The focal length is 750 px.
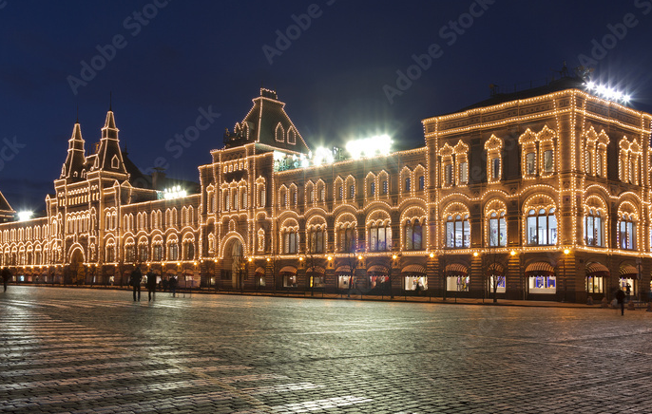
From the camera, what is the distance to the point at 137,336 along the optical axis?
1813 cm

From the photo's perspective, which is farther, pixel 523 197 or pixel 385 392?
pixel 523 197

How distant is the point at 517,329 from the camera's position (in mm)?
21937

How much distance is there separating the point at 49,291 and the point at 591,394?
5962 centimetres

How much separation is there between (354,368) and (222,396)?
3.34 m

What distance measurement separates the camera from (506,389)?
10.5 meters

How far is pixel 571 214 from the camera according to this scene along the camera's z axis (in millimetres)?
49854

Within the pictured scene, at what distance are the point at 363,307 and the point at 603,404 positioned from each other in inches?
1179

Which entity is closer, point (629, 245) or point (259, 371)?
point (259, 371)

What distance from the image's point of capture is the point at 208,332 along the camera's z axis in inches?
767

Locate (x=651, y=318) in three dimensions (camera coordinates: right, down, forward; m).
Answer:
(13.69, 4.71, 31.01)

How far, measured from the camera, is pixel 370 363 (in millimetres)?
13435

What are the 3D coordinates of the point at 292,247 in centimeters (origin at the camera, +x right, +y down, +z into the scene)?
(-326, 394, 7413)

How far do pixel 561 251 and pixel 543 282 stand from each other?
10.0 ft

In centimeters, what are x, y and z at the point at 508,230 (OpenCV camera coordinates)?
(1321, 170, 5395)

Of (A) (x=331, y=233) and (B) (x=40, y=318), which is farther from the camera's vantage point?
(A) (x=331, y=233)

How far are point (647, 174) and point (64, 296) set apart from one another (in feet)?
139

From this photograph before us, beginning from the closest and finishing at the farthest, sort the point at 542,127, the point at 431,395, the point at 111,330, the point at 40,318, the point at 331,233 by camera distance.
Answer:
the point at 431,395 < the point at 111,330 < the point at 40,318 < the point at 542,127 < the point at 331,233

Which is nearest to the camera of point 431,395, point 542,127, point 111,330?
point 431,395

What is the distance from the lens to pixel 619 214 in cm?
5351

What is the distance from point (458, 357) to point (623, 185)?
44268mm

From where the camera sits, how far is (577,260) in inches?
1966

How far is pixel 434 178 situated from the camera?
2344 inches
